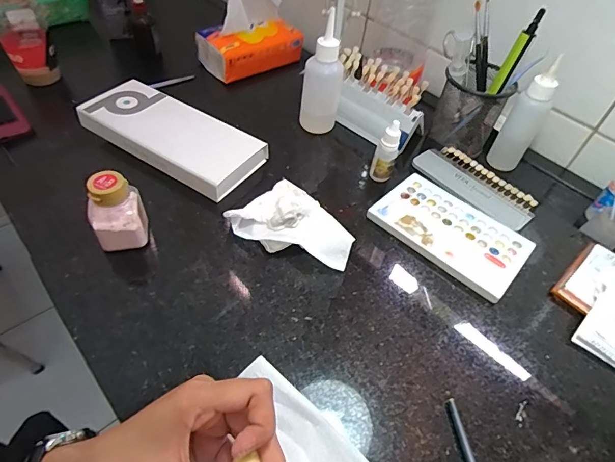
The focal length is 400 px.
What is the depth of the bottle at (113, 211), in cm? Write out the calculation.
Edge pixels: (112, 170), (112, 252)
Physical size ≈ 7.5 cm
Size in the image = 252 - 170 = 82 px
Distance = focal length · physical size / size in the image = 400 · 7.5 / 82 = 36.6 cm
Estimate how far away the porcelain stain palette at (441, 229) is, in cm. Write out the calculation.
Edge pixels: (388, 192), (515, 277)
Physical size ≈ 16.4 cm
Size in the image = √((515 - 388)² + (277 - 192)²) = 153 px
Distance = focal length · physical size / size in the image = 400 · 16.4 / 153 = 42.9 cm
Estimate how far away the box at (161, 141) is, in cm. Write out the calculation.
Edge pixels: (90, 99), (248, 178)
Physical size ≈ 21.3 cm
Size in the image = √((248 - 90)² + (178 - 99)²) = 177 px
Distance = focal length · physical size / size in the image = 400 · 21.3 / 177 = 48.1 cm
